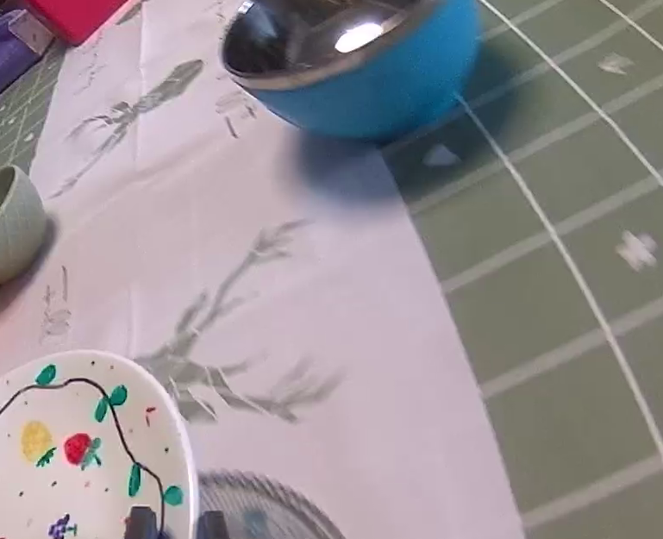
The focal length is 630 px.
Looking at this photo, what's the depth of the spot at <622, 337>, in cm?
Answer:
I'd estimate 19.9 centimeters.
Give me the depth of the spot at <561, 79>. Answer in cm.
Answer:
I'd estimate 28.4 centimeters.
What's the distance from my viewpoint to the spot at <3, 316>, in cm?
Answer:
42.2 centimeters, roughly.
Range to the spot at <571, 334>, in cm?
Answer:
21.0 centimeters, roughly.
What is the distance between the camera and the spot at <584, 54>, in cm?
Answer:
Around 28.6 centimeters.
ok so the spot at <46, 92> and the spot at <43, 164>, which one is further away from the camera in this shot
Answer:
The spot at <46, 92> is more distant.
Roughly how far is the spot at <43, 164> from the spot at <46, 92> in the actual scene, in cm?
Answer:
It comes to 19.6 centimeters.
